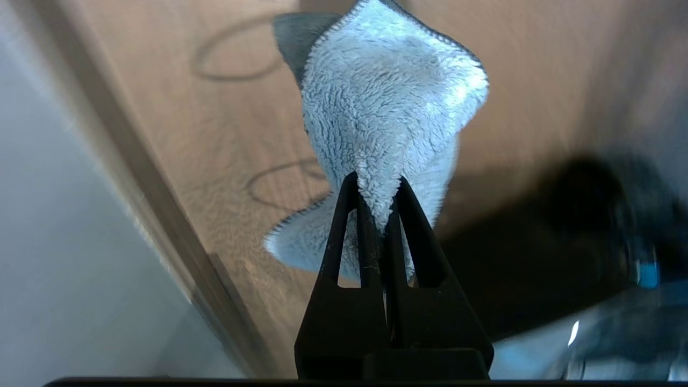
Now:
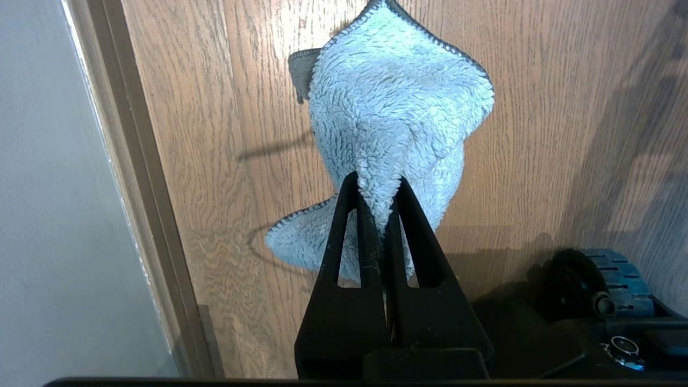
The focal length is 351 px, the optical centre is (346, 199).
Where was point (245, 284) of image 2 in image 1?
[250, 228]
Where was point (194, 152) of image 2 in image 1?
[165, 101]
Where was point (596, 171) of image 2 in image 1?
[618, 63]
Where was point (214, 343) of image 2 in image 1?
[231, 285]
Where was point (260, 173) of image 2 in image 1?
[243, 115]
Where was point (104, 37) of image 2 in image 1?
out of view
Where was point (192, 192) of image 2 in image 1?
[173, 144]
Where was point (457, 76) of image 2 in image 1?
moved
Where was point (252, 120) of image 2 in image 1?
[221, 54]
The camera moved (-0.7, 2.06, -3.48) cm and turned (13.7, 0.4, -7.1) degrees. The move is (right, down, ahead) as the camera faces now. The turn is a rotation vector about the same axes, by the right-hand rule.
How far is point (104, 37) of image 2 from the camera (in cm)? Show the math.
In image 1: out of view, so can't triangulate
Depth by eye: about 38.4 cm
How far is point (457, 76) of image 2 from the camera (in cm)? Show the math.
In image 1: it moved, so can't triangulate
Depth by eye: about 14.4 cm
